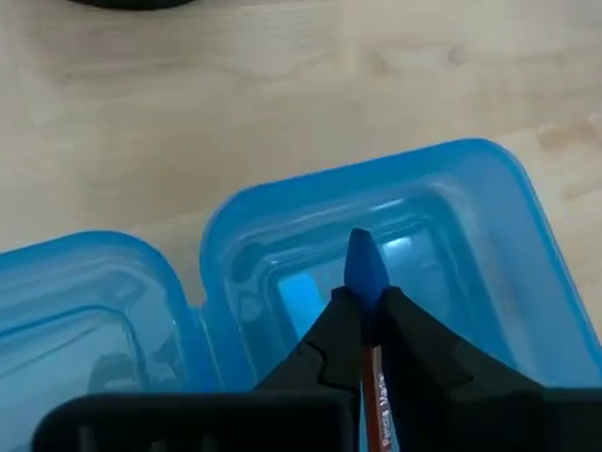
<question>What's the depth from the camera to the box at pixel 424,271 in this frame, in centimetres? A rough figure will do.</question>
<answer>19</answer>
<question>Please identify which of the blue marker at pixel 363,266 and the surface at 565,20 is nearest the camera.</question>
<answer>blue marker at pixel 363,266</answer>
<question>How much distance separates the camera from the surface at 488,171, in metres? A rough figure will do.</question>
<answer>0.21</answer>
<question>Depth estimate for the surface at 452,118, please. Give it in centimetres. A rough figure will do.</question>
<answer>22</answer>
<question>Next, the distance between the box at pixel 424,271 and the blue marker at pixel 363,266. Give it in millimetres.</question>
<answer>99</answer>
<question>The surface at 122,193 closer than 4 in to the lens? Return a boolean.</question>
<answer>false</answer>
